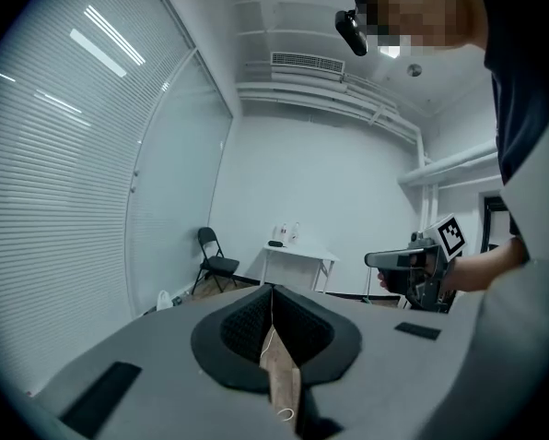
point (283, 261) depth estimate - 2.01m
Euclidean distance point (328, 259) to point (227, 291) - 1.36m
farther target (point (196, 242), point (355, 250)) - point (355, 250)
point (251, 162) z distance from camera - 1.98m
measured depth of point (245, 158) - 1.98m
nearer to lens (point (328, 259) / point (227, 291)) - point (328, 259)
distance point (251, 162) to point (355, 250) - 2.08m
